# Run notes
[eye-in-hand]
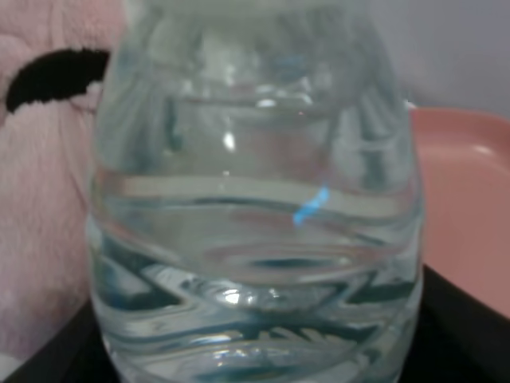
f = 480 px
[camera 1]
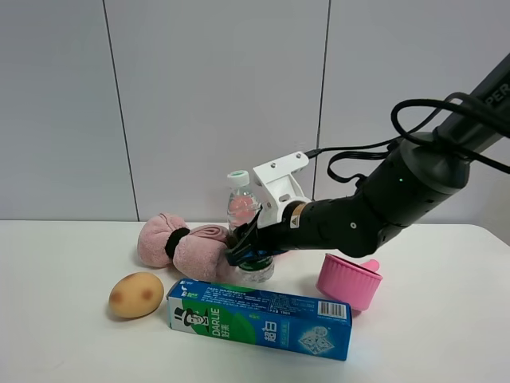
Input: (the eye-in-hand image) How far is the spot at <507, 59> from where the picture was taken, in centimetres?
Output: approximately 28.1 cm
